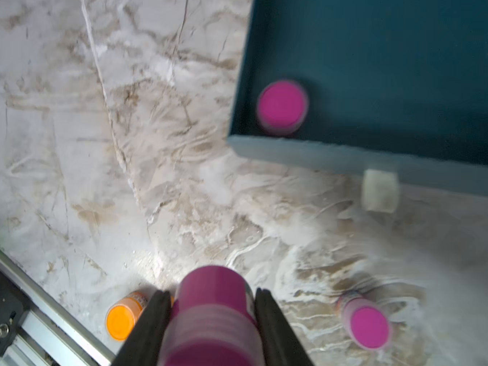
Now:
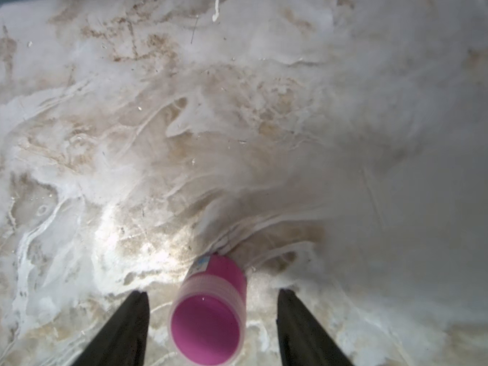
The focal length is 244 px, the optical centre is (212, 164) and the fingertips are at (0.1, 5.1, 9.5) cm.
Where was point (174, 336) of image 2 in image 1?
[350, 327]
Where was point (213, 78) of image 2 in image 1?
[369, 195]
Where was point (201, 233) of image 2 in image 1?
[349, 277]
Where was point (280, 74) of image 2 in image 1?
[408, 203]
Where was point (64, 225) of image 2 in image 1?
[262, 251]
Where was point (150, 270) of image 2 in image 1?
[313, 291]
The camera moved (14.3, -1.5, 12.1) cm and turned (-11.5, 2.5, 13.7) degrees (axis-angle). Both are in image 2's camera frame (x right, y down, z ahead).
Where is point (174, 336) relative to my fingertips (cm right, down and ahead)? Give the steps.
In image 1: (350, 327)
Lens distortion: small
Without the rotation = (350, 327) rotated by (11.5, -2.5, -13.7) degrees = (350, 231)
Disparity in x = 350 - 174 = 176 px
Pixels from centre = 350 - 212 = 138 px
Depth = (focal length * move right - pixels from centre * move ahead) / disparity = (244 * 14.3 - 138 * 12.1) / 176 = (3489.2 - 1669.8) / 176 = 1819.4 / 176 = 10.3 cm
Right of the camera ≈ -1.6 cm
Down from the camera ≈ 6.8 cm
Offset = (right, down, depth) - fingertips = (-1.6, 6.8, 10.3) - (0.1, 5.1, 9.5) = (-1.7, 1.7, 0.8) cm
Between the fingers? no
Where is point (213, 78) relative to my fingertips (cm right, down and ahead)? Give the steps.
In image 1: (369, 195)
Lens distortion: small
Without the rotation = (369, 195) rotated by (11.5, -2.5, -13.7) degrees = (353, 110)
Disparity in x = 353 - 213 = 140 px
Pixels from centre = 353 - 212 = 141 px
Depth = (focal length * move right - pixels from centre * move ahead) / disparity = (244 * 14.3 - 141 * 12.1) / 140 = (3489.2 - 1706.1) / 140 = 1783.1 / 140 = 12.7 cm
Right of the camera ≈ 0.0 cm
Down from the camera ≈ -4.1 cm
Offset = (right, down, depth) - fingertips = (0.0, -4.1, 12.7) - (0.1, 5.1, 9.5) = (-0.1, -9.2, 3.2) cm
Between the fingers? no
